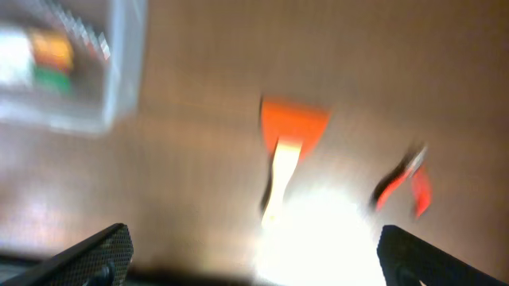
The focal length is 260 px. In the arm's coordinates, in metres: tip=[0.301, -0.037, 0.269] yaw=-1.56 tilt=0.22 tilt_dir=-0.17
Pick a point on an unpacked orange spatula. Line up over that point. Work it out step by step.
Unpacked orange spatula: at (294, 122)
Going straight down, the gripper lands at: (245, 125)
Error right in the image ≈ 0.070 m
Error up in the image ≈ 0.004 m
Image right, in the arm's axes = (cos(yaw), sin(yaw)) = (cos(-1.56), sin(-1.56)) = (0.011, -1.000)
Image up, in the arm's axes = (-sin(yaw), cos(yaw)) = (1.000, 0.011)
Move = error right · image right + error up · image up = 0.070 · (0.011, -1.000) + 0.004 · (1.000, 0.011) = (0.005, -0.070) m
Goal = tip + move = (0.301, -0.037) + (0.005, -0.070) = (0.306, -0.107) m
Distance to move = √(0.005² + (-0.070)²) = 0.070 m
Lined up already (within 0.02 m)? 0.070 ≥ 0.02, so no
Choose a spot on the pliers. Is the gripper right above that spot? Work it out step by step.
Pliers: at (409, 169)
Going straight down, the gripper lands at: (245, 125)
Error right in the image ≈ 0.247 m
Error up in the image ≈ -0.066 m
Image right, in the arm's axes = (cos(yaw), sin(yaw)) = (cos(-1.56), sin(-1.56)) = (0.011, -1.000)
Image up, in the arm's axes = (-sin(yaw), cos(yaw)) = (1.000, 0.011)
Move = error right · image right + error up · image up = 0.247 · (0.011, -1.000) + (-0.066) · (1.000, 0.011) = (-0.063, -0.248) m
Goal = tip + move = (0.301, -0.037) + (-0.063, -0.248) = (0.238, -0.285) m
Distance to move = √((-0.063)² + (-0.248)²) = 0.256 m
Lined up (within 0.02 m)? 0.256 ≥ 0.02, so no
